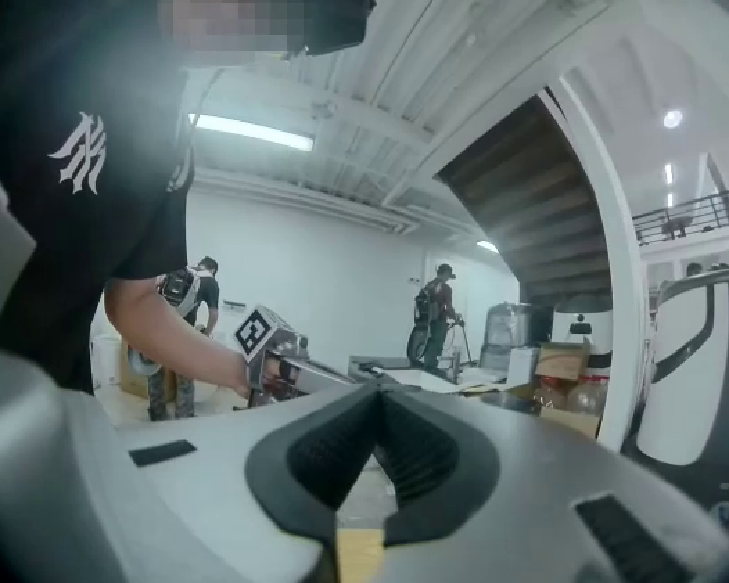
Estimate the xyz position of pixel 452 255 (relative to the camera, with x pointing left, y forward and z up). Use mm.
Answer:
(-1593, 3573, 647)

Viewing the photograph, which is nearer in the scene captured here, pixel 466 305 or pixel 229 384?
pixel 229 384

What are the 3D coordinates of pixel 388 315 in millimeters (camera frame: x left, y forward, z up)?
(-357, 3082, -351)

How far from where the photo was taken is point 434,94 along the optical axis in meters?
1.22

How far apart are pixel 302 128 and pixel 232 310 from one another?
223.9 cm

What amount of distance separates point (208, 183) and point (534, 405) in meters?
3.70

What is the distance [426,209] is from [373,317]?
166.8 cm

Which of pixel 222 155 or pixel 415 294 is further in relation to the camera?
pixel 415 294

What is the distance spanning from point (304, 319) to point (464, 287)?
9.232 ft

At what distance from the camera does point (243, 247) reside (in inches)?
98.53

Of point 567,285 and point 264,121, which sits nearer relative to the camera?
point 264,121

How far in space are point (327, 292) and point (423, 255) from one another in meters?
1.70

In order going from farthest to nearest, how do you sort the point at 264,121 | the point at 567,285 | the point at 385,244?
1. the point at 385,244
2. the point at 567,285
3. the point at 264,121

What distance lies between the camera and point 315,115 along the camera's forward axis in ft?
5.12

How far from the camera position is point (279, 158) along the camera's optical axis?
2.18 meters

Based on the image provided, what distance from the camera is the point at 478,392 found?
78.2 cm

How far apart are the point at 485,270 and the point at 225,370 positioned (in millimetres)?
4456

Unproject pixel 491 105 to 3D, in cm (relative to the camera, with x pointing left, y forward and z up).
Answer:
(-87.7, 100.8, 129.8)

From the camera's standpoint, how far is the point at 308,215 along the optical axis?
9.218ft

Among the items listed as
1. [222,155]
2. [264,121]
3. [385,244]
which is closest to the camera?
[264,121]

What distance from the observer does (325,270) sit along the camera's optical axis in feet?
9.28

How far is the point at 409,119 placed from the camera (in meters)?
1.52

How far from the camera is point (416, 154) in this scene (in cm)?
192.2
